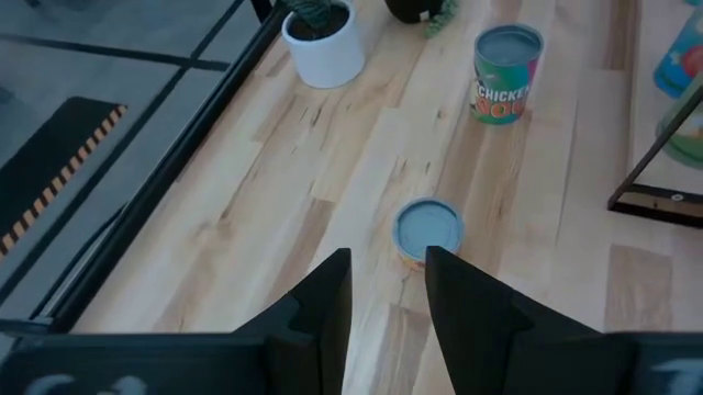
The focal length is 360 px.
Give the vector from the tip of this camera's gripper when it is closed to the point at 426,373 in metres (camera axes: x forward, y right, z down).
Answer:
(0.188, 0.050, 0.126)

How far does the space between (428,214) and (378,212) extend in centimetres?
6.3

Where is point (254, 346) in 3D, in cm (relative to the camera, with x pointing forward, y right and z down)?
(3.5, -1.0, 1.4)

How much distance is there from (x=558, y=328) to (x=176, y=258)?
420 millimetres

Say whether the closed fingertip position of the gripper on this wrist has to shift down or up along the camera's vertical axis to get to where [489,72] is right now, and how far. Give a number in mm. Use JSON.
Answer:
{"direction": "up", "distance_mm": 148}

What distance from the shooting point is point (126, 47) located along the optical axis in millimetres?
2336

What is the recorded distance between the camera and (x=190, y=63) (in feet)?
6.901

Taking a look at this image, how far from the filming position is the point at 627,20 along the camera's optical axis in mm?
452

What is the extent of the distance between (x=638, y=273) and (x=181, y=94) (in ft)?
7.031

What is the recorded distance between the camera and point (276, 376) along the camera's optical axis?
0.039 m

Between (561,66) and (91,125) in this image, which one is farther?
(91,125)

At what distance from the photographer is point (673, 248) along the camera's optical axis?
0.307 meters

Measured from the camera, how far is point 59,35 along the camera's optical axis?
261.2 cm

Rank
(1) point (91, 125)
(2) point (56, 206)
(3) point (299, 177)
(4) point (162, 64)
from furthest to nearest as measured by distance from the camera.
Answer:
(4) point (162, 64)
(1) point (91, 125)
(2) point (56, 206)
(3) point (299, 177)

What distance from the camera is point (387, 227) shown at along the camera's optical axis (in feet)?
1.220

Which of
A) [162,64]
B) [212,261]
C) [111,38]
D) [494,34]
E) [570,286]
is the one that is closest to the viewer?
[570,286]

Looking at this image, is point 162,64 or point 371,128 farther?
point 162,64

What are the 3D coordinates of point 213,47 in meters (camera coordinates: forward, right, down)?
(2.141, -0.856, -0.931)

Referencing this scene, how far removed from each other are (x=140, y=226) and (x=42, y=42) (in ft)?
10.529

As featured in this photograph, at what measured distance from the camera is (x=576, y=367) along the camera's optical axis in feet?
0.143

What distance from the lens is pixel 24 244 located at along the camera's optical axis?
1.619 meters

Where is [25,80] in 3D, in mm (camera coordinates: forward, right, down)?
(2357, -2202, -808)

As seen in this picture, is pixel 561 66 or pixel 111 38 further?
pixel 111 38

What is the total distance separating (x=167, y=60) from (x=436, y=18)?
85.41 inches

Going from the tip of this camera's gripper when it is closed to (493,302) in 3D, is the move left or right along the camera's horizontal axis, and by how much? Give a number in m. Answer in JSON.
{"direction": "right", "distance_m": 0.017}

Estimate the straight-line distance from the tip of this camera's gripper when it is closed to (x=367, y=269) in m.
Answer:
0.248

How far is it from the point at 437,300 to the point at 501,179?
0.314 meters
